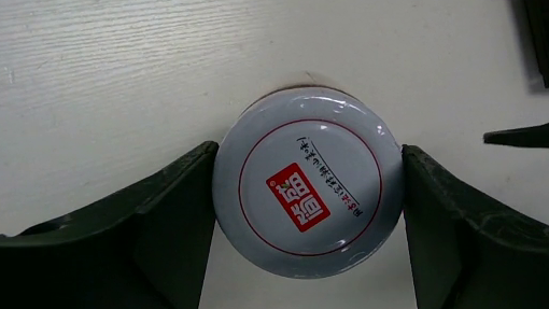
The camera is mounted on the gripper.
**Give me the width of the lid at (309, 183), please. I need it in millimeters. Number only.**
58

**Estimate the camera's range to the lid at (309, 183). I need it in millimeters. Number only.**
127

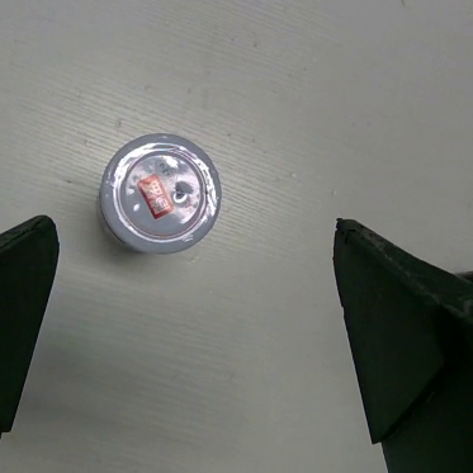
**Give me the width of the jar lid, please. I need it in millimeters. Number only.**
60

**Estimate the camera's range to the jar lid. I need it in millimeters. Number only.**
250

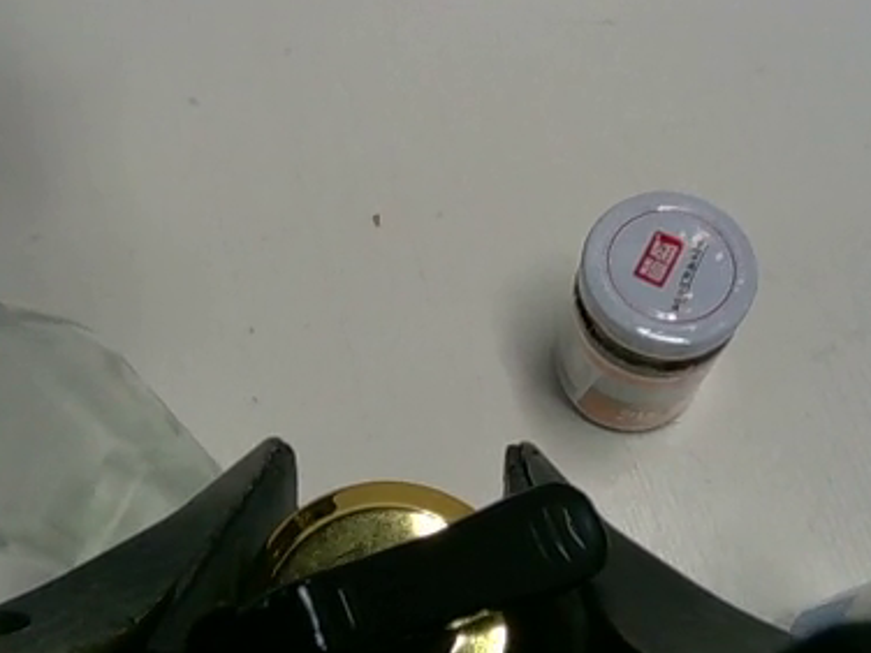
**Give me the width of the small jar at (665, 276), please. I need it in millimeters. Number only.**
55

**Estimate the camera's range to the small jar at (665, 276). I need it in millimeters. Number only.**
316

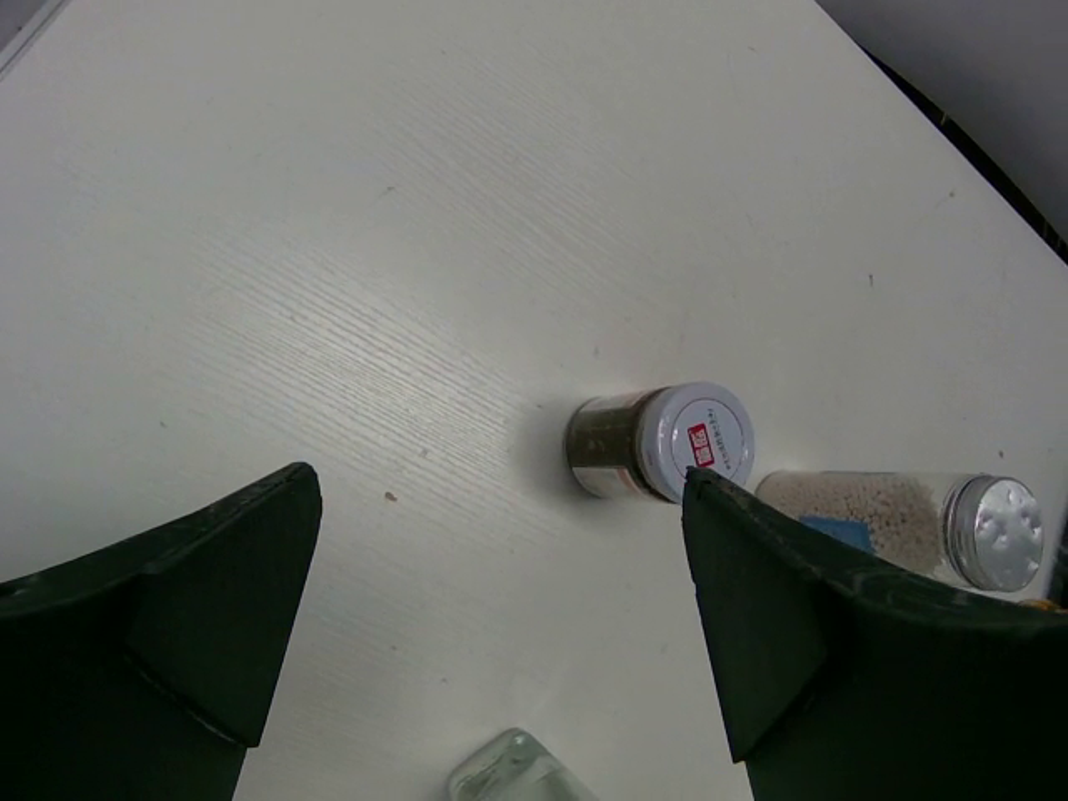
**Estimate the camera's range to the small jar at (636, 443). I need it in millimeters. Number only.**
320

